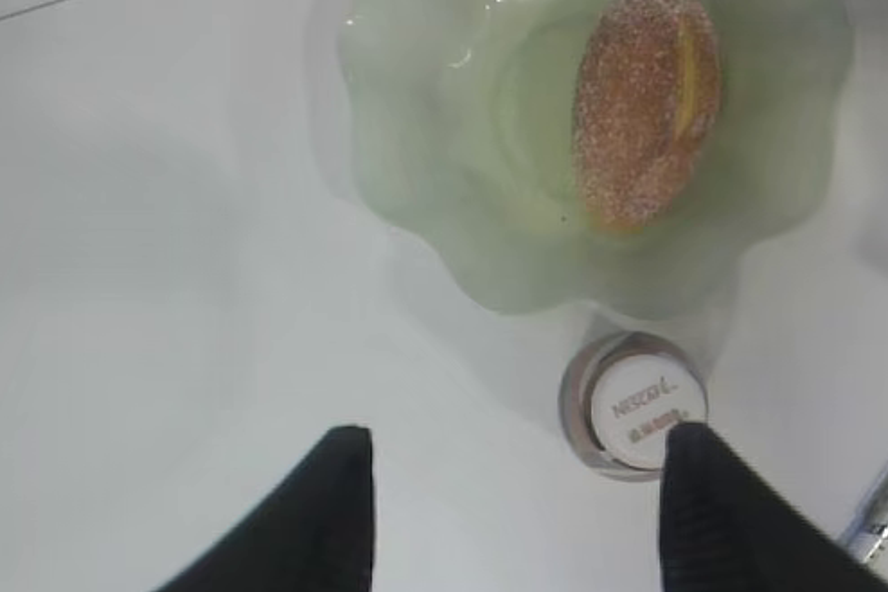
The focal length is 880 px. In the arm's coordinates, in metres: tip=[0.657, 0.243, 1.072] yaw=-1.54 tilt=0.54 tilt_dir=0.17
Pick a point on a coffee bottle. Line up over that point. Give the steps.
Coffee bottle: pixel (635, 403)
Where the gripper would land: (555, 432)
Error right in the picture ≈ 0.024 m
Error up in the picture ≈ 0.011 m
Picture right, in the arm's axes = (cos(yaw), sin(yaw)) = (cos(-1.54), sin(-1.54)) = (0.031, -1.000)
Picture up, in the arm's axes = (-sin(yaw), cos(yaw)) = (1.000, 0.031)
Move = error right * picture right + error up * picture up = 0.024 * (0.031, -1.000) + 0.011 * (1.000, 0.031) = (0.012, -0.024) m
New position = tip + move = (0.657, 0.243) + (0.012, -0.024) = (0.669, 0.219) m
Distance to move = sqrt(0.012^2 + (-0.024)^2) = 0.027 m
Lined up before the move (within 0.02 m)? 0.027 >= 0.02, so no
